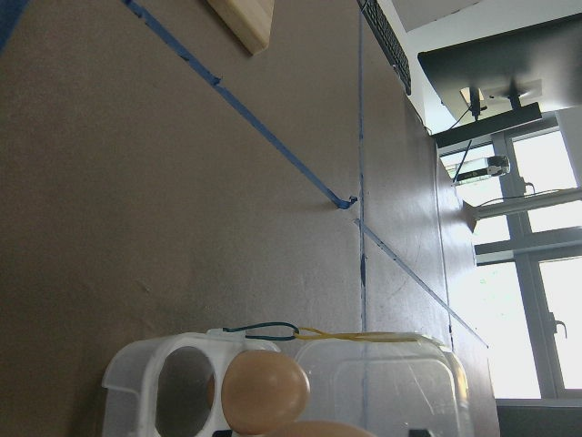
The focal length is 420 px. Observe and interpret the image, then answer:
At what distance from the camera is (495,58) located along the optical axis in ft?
2.865

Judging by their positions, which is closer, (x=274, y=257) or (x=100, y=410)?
(x=100, y=410)

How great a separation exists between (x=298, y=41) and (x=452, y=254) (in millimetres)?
661

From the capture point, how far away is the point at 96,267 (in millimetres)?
206

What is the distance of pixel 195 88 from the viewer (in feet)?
0.973

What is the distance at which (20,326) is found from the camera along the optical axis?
0.563ft

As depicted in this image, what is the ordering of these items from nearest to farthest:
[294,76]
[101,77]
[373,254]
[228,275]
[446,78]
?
[101,77] → [228,275] → [294,76] → [373,254] → [446,78]

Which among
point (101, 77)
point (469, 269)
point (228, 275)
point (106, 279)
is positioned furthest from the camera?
point (469, 269)

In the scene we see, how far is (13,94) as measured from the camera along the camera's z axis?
7.36 inches

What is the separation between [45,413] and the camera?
0.173m

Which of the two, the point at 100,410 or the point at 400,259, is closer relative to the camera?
the point at 100,410

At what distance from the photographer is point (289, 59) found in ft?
1.424

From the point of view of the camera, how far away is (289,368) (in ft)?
0.733

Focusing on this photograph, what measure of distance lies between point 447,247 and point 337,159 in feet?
1.732

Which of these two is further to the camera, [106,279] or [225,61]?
[225,61]

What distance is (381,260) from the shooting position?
55.0 centimetres

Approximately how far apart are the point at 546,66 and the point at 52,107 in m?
0.997

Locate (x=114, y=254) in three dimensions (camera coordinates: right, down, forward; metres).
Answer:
(-0.090, 0.017, 0.215)

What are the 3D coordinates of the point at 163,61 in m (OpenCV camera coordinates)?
(-0.083, -0.103, 0.274)

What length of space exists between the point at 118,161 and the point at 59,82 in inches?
1.84

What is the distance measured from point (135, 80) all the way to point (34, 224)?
109 millimetres

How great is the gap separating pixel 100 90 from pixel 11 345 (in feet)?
0.440

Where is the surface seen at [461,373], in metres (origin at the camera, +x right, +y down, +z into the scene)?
(0.085, 0.076, 0.211)
